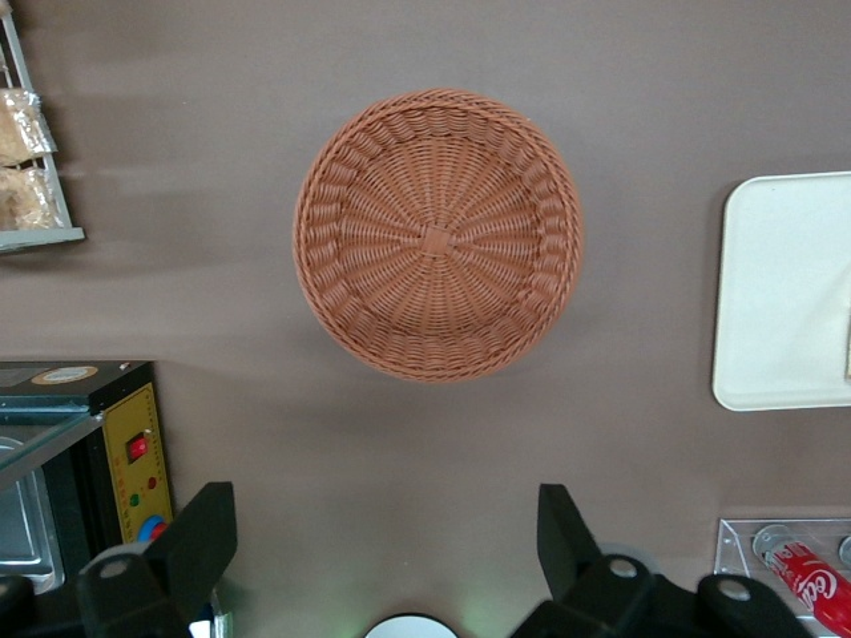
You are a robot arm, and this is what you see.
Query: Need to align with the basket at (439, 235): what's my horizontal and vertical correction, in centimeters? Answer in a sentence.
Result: Slide 2.6 cm to the right and 8.3 cm up.
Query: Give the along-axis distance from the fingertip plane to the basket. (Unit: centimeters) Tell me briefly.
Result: 41.7 cm.
